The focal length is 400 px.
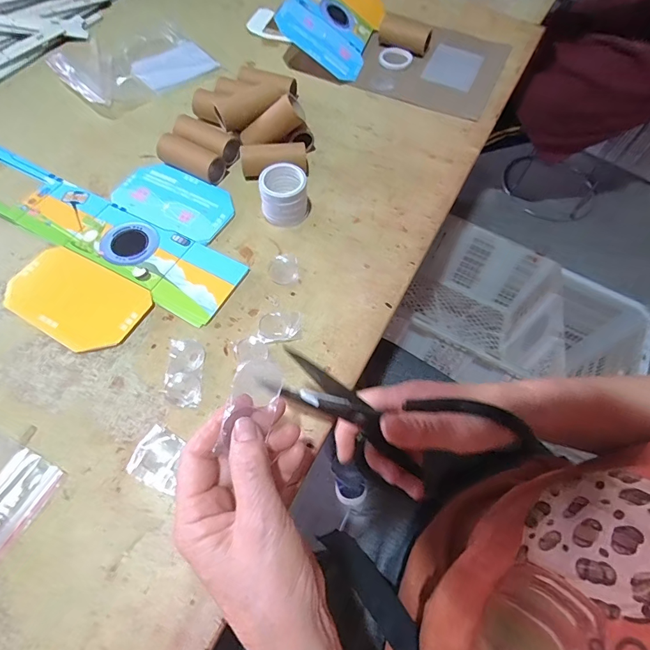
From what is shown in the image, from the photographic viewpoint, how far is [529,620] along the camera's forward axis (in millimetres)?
239

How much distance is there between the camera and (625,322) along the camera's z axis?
39.30 inches

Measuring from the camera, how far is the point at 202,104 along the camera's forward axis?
48.7cm

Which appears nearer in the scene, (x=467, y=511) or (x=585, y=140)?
(x=467, y=511)

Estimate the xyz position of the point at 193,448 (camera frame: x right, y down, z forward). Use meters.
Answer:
(-0.077, 0.072, 0.232)

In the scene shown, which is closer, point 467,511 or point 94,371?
point 94,371

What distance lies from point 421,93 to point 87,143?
43.0 cm

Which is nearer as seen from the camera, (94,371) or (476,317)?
(94,371)

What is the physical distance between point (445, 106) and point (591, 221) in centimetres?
133.7

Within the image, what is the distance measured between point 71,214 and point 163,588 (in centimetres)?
36.4

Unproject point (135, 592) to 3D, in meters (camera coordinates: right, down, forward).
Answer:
(-0.130, 0.183, 0.270)

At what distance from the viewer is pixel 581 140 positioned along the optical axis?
117.2 cm

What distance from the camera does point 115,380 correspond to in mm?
339

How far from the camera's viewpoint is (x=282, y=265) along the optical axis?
39.8 cm

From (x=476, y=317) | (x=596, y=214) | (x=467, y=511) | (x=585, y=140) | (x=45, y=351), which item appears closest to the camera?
(x=45, y=351)

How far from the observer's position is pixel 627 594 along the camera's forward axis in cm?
21.1

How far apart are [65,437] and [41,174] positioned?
0.308 metres

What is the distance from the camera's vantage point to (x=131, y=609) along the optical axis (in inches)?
10.45

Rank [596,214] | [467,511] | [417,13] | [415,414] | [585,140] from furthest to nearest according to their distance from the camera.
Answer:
1. [596,214]
2. [585,140]
3. [417,13]
4. [467,511]
5. [415,414]

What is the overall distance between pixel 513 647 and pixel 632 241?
174.9 centimetres

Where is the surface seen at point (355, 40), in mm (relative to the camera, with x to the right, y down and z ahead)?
(45, -412, 572)

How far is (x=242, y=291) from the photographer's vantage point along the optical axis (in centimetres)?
38.7

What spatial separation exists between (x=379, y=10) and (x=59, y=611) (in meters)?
0.842
